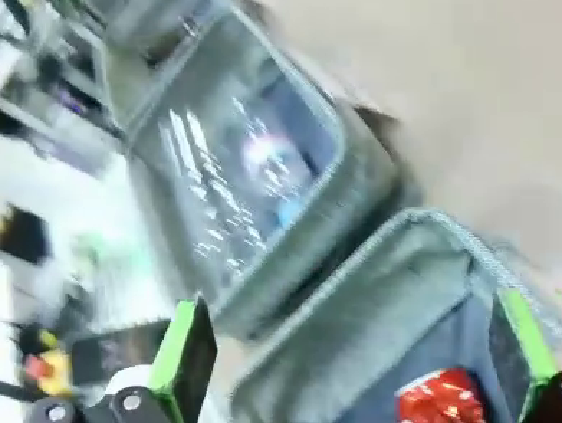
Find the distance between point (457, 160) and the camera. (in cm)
41.2 centimeters

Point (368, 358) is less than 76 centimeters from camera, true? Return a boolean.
true

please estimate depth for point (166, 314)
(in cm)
82.2 centimeters

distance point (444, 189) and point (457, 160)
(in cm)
2.7 centimeters

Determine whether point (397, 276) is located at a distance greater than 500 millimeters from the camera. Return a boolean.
false

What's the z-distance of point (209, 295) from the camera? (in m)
0.497 meters

